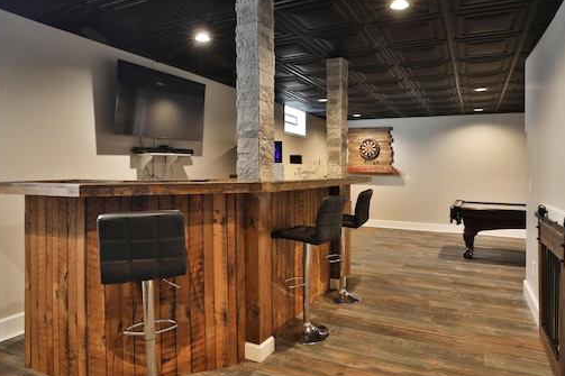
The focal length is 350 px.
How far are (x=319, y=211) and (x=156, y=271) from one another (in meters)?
1.14

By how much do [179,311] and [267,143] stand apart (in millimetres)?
1315

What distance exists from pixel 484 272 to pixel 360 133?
178 inches

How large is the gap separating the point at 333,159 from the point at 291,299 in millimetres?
1792

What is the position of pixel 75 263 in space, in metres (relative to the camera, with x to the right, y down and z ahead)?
(-1.20, 0.44, 2.20)

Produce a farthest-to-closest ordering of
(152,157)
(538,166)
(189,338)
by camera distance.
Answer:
(152,157) → (538,166) → (189,338)

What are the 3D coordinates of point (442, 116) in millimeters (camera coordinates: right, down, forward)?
(3498, -1576, 7384)

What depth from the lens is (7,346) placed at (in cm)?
293

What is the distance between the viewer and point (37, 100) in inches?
126

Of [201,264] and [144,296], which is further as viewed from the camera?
[201,264]

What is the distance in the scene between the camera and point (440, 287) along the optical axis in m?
3.92

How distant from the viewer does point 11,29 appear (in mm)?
3016

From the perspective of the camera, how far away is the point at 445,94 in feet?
18.0

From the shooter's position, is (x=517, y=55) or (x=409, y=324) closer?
(x=409, y=324)

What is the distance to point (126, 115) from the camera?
3.72m

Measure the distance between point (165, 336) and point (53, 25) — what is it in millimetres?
2850

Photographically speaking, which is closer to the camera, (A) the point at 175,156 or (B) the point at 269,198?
(B) the point at 269,198

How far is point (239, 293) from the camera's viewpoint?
2.48 metres

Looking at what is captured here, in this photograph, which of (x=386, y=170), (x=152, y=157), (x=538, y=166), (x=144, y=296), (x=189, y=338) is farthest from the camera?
(x=386, y=170)

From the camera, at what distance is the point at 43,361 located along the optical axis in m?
2.44

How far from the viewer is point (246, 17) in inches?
101

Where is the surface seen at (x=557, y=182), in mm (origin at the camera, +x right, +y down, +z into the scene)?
(1943, -38, 2332)

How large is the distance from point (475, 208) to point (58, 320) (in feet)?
16.9
